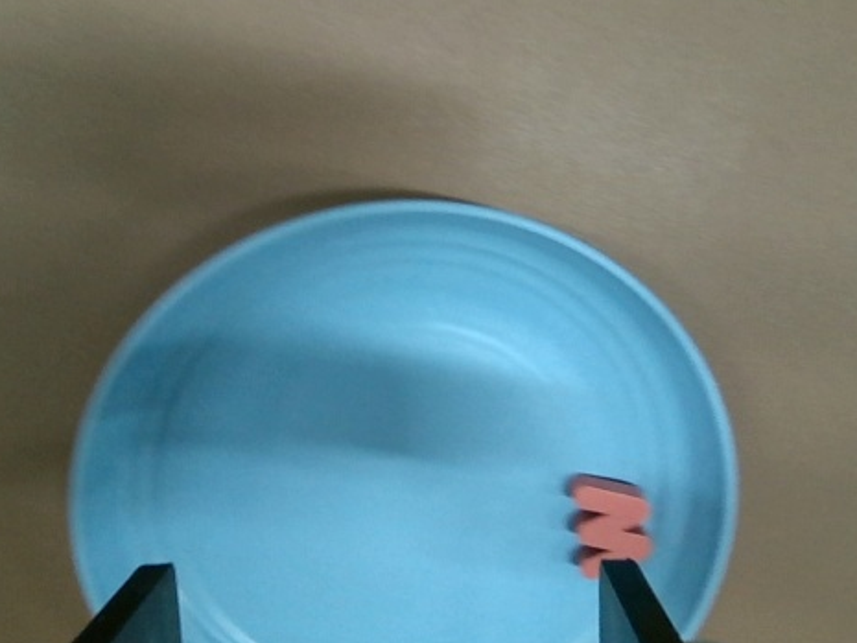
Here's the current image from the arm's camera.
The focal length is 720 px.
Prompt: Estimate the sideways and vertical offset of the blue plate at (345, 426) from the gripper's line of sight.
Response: Jog 1.7 cm left and 1.5 cm up.

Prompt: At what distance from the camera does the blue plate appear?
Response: Close to 22.6 cm.

